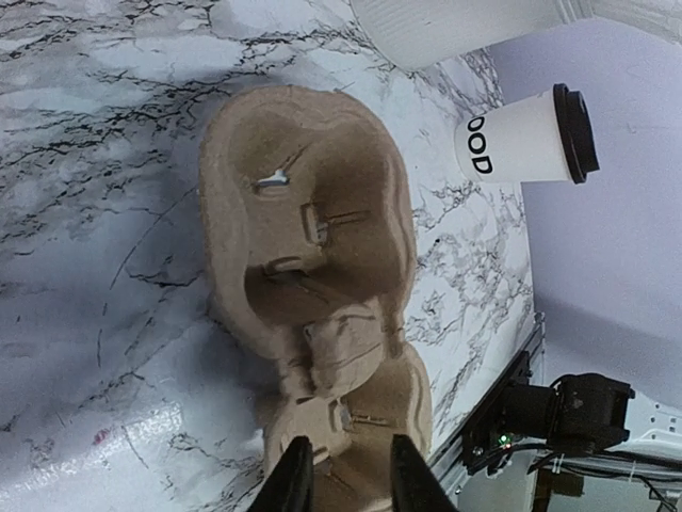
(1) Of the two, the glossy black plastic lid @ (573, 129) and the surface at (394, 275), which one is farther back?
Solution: the glossy black plastic lid @ (573, 129)
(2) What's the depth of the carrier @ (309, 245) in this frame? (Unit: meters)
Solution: 0.180 meters
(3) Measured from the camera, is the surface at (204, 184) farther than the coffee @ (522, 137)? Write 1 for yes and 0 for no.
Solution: 0
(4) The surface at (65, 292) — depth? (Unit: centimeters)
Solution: 10.2 centimeters
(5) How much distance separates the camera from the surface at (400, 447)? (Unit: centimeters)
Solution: 8.3 centimeters
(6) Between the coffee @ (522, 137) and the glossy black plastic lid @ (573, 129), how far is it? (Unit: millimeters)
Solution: 44 millimeters
